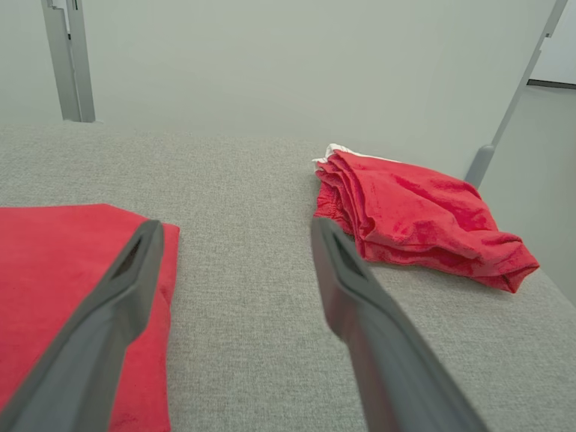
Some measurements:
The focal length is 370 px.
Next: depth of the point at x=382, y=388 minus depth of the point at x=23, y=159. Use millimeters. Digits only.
-266
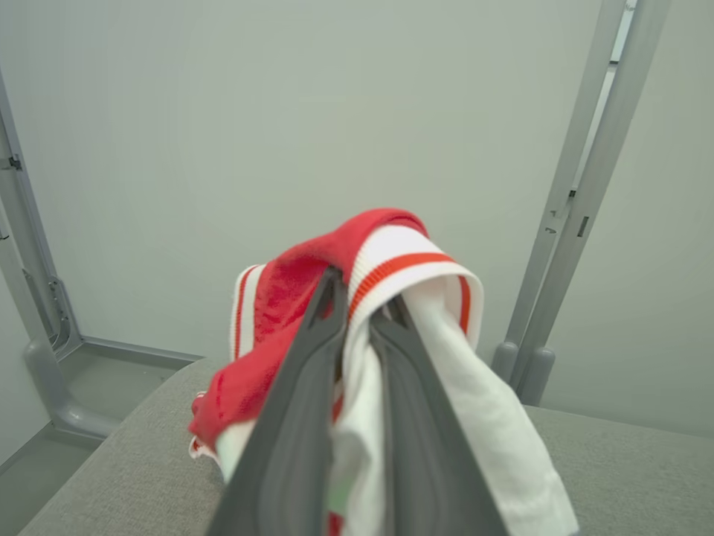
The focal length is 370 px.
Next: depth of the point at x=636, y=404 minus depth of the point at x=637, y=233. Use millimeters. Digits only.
140
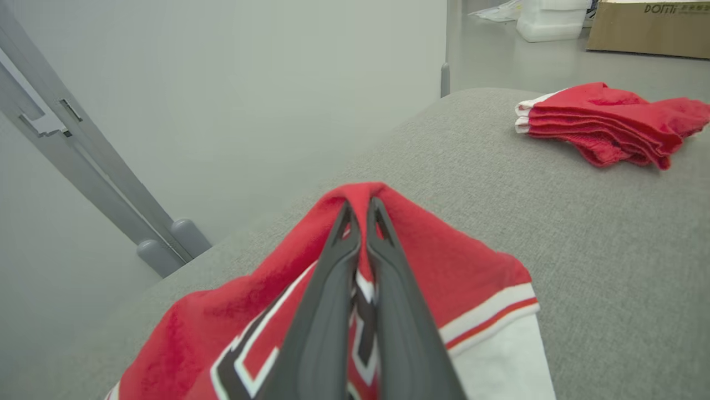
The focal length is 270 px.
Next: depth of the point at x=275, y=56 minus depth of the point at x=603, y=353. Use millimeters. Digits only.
385
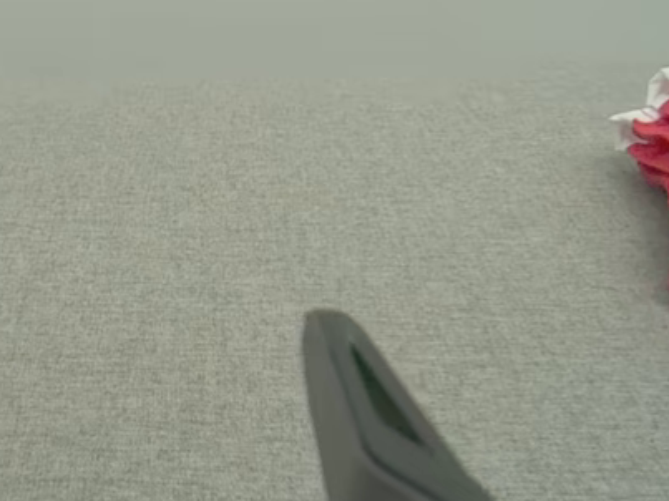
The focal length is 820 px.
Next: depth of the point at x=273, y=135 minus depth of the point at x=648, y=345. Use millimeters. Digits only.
98
